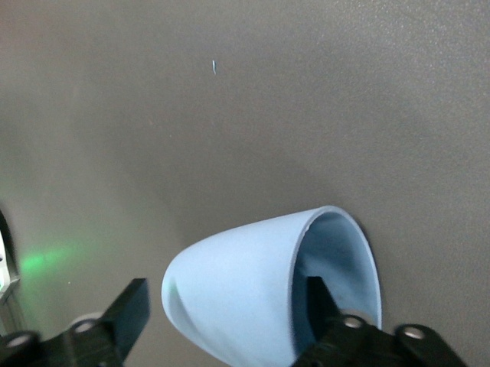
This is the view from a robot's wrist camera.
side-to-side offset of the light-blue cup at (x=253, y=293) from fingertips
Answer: right: 1.3 cm
